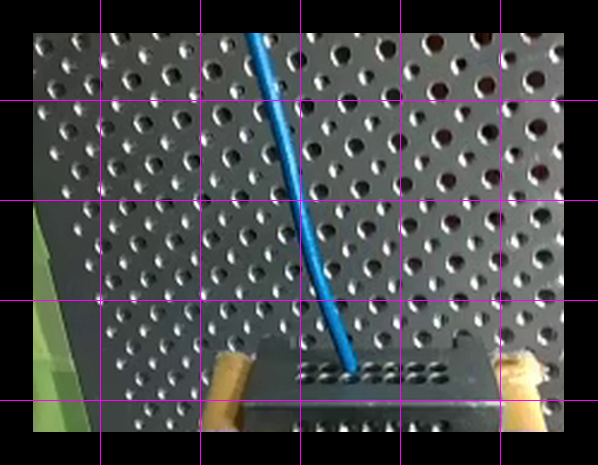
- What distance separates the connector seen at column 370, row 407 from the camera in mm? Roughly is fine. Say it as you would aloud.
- one hundred nine millimetres
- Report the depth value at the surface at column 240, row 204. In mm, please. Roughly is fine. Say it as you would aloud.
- three hundred fifty-six millimetres
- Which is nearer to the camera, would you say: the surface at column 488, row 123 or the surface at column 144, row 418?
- the surface at column 488, row 123
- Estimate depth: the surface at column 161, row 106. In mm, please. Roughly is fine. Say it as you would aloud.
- three hundred forty-nine millimetres
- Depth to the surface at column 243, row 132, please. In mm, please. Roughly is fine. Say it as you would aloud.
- three hundred forty-four millimetres
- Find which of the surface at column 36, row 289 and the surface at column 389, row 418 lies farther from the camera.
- the surface at column 36, row 289
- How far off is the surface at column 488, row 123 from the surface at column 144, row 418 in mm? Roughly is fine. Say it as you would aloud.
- two hundred fifty-four millimetres
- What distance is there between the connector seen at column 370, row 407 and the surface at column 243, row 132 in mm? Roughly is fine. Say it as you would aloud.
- two hundred forty-eight millimetres
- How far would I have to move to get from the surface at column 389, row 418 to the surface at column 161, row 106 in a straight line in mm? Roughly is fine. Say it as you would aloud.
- two hundred sixty-seven millimetres
